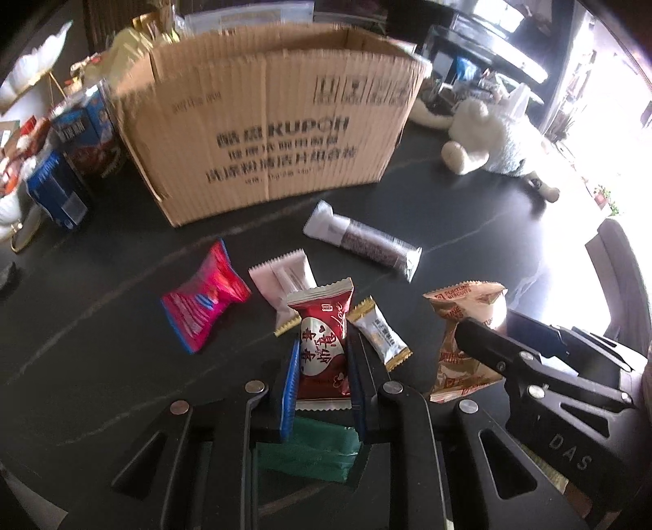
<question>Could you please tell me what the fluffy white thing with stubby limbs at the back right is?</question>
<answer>A plush toy</answer>
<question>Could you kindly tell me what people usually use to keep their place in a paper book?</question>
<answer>A bookmark</answer>
<question>Let me know the depth of the white plush toy at (493, 141). Measure in centimetres.</question>
<answer>Approximately 27.6 centimetres.</answer>
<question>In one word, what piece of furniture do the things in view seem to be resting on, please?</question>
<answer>Table</answer>
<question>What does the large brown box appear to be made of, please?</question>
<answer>Corrugated cardboard</answer>
